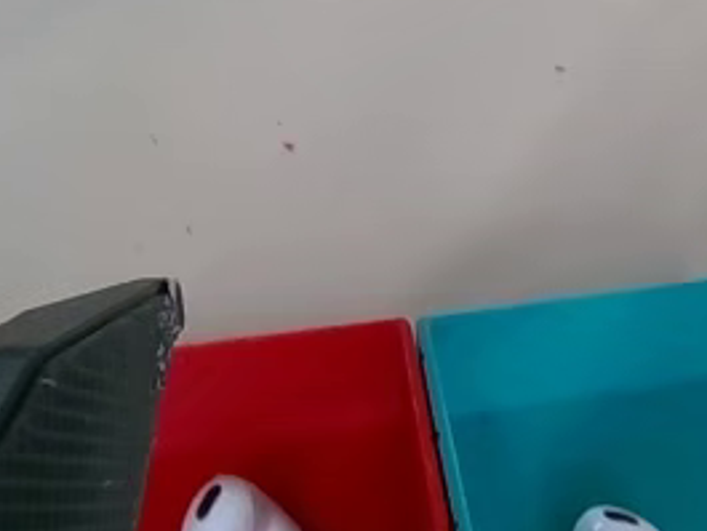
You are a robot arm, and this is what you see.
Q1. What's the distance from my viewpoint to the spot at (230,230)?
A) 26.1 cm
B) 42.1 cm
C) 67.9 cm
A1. A) 26.1 cm

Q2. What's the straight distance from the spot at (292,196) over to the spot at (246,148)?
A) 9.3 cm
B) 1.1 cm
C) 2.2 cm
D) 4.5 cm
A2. C) 2.2 cm

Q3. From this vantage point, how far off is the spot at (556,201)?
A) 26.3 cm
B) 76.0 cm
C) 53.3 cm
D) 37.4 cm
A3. A) 26.3 cm

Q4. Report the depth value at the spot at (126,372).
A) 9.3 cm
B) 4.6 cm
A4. A) 9.3 cm

